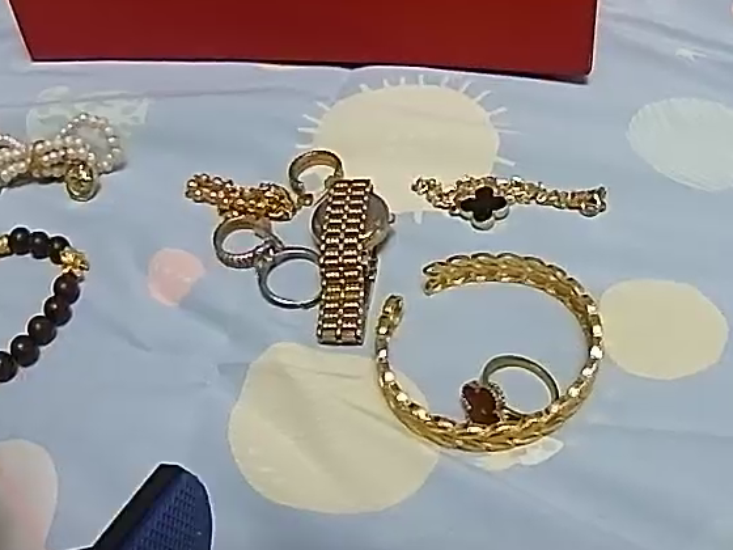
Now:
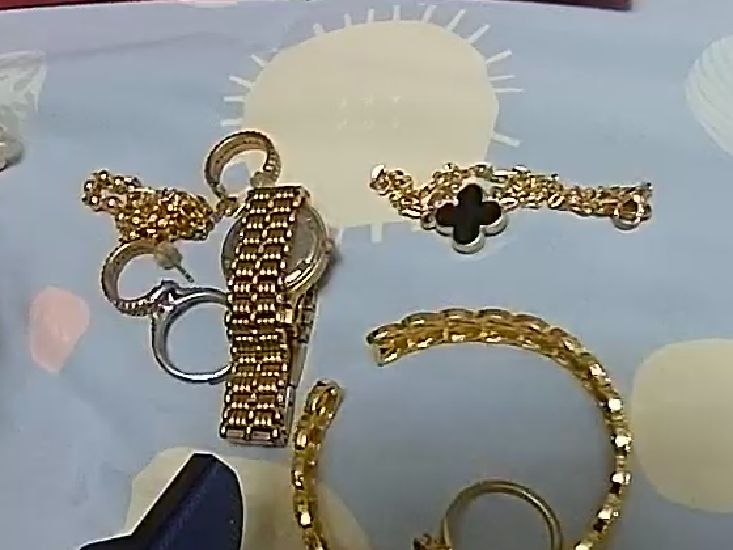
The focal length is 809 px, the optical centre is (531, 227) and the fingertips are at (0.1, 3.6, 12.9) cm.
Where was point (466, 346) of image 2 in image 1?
[486, 281]
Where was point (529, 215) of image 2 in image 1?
[523, 207]
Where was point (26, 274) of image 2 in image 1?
[144, 239]
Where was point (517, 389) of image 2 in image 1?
[524, 300]
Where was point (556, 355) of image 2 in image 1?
[549, 283]
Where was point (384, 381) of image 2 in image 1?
[431, 300]
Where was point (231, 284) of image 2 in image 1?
[321, 241]
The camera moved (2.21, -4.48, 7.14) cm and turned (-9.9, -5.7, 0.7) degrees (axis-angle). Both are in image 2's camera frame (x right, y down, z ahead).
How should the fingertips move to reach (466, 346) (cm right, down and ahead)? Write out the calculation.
Same point in image 1: (486, 281)
Lens distortion: small
With the camera's turn undone = (486, 281) rotated by (9.9, 5.7, -0.7) degrees = (567, 141)
Shift in y = 141 − 346 = -205 px
Pixels from centre = 141 − 227 = -86 px
Depth = (focal length × move down − pixels from centre × move ahead) / shift = (809 × (-4.48) − (-86) × 7.14) / (-205) = (-3624.32 − (-614.04)) / (-205) = -3010.28 / (-205) = 14.7 cm
Right of the camera = (x − centre x) × depth / focal length = (466 − 531) × 14.7 / 809 = -1.2 cm
Down from the camera = (y − centre y) × depth / focal length = (346 − 227) × 14.7 / 809 = 2.2 cm
From the fingertips = (right, down, depth) − fingertips = (-1.2, 2.2, 14.7) − (0.1, 3.6, 12.9) = (-1.3, -1.4, 1.8) cm
Between the fingers? no
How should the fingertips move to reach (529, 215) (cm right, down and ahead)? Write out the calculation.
Same point in image 1: (523, 207)
Lens distortion: small
With the camera's turn undone = (523, 207) rotated by (9.9, 5.7, -0.7) degrees = (603, 64)
Shift in y = 64 − 215 = -151 px
Pixels from centre = 64 − 227 = -163 px
Depth = (focal length × move down − pixels from centre × move ahead) / shift = (809 × (-4.48) − (-163) × 7.14) / (-151) = (-3624.32 − (-1163.82)) / (-151) = -2460.5 / (-151) = 16.3 cm
Right of the camera = (x − centre x) × depth / focal length = (529 − 531) × 16.3 / 809 = 0.0 cm
Down from the camera = (y − centre y) × depth / focal length = (215 − 227) × 16.3 / 809 = -0.2 cm
From the fingertips = (right, down, depth) − fingertips = (0.0, -0.2, 16.3) − (0.1, 3.6, 12.9) = (-0.1, -3.8, 3.4) cm
Between the fingers? no
